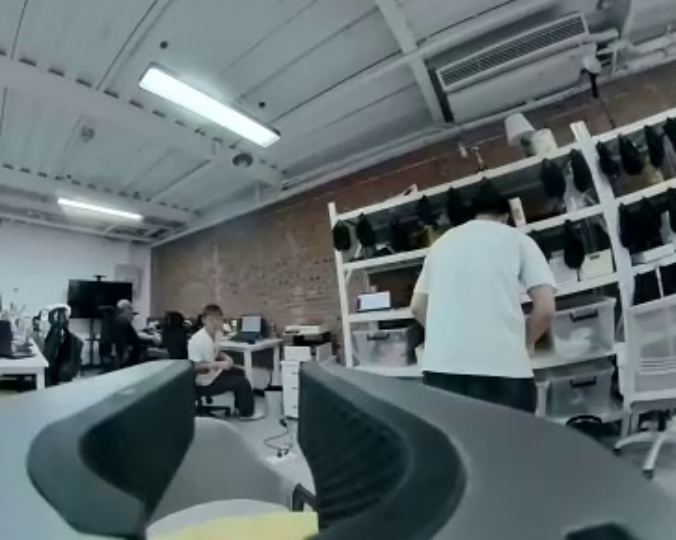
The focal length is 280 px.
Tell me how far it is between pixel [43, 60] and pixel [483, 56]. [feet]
11.2 ft.
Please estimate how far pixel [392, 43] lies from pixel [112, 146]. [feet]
9.8 ft.
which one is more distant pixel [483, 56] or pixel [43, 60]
Pixel [483, 56].
